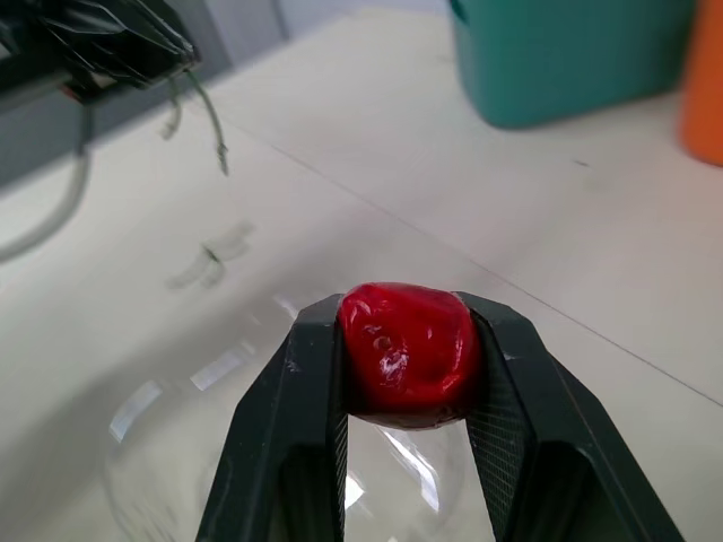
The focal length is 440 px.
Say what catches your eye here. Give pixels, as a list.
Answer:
- thin green stem [211, 113]

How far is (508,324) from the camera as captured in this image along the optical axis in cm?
7.4

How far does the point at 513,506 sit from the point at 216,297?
1.179ft

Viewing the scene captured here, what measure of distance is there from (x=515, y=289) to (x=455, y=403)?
273mm

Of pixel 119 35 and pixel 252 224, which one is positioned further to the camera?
pixel 252 224

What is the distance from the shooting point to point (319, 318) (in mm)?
76

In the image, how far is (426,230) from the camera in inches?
15.32

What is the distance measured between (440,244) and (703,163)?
23.3cm

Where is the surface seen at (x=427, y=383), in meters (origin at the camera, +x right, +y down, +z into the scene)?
(0.010, 0.018, 0.071)

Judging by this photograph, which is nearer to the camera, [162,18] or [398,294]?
[398,294]

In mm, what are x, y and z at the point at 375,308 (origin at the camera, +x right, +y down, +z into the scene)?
(2, 6, 76)

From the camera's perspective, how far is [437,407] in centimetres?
7.0

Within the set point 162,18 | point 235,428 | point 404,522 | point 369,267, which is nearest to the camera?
point 235,428

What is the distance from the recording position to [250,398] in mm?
64

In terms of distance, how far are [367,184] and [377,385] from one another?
1.302ft

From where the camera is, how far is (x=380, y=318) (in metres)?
0.075

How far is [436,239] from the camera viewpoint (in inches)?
14.91

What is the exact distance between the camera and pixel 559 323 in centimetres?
29.9
